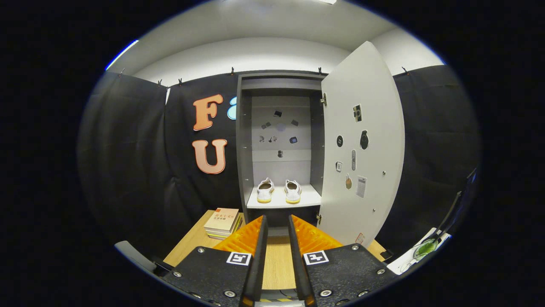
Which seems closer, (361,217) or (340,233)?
(361,217)

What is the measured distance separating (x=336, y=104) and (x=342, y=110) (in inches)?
1.81

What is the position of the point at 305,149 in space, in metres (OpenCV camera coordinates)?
(0.169, -0.068, 0.808)

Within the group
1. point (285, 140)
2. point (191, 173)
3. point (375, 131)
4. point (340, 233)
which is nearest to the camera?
point (375, 131)

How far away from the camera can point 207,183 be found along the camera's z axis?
96.1cm

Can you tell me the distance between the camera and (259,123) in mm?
793

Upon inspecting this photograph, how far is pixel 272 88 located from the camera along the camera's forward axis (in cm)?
48.7

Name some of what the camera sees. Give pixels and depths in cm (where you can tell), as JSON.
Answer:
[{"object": "wooden table", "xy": [276, 264]}, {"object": "grey shoe cabinet", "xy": [243, 149]}, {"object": "white shelf", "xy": [313, 199], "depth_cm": 58.0}]

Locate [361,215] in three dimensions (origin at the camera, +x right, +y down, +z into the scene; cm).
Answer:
(20.4, 15.5, 26.4)

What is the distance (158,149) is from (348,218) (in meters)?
1.29

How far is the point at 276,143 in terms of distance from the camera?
80.5 centimetres

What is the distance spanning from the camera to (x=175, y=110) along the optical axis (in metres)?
0.86

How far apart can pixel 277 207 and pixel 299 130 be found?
51.0cm

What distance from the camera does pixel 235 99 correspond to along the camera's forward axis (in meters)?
0.88

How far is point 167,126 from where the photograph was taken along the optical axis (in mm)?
859

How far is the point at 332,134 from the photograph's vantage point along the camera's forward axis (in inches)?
17.54

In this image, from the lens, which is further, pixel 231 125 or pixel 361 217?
pixel 231 125

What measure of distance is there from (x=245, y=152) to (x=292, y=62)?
100.8 cm
